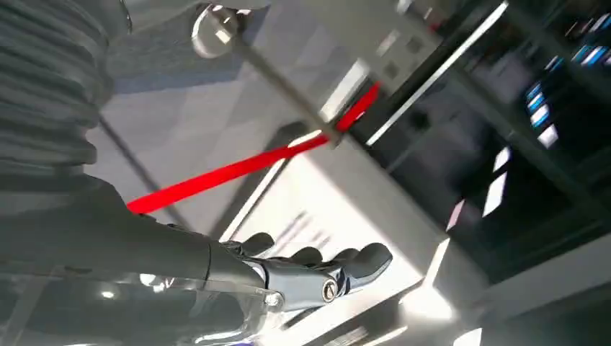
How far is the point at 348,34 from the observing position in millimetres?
1084

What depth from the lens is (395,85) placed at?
1.012 metres

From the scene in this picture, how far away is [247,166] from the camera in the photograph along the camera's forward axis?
1067 millimetres

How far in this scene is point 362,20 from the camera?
1.056 metres
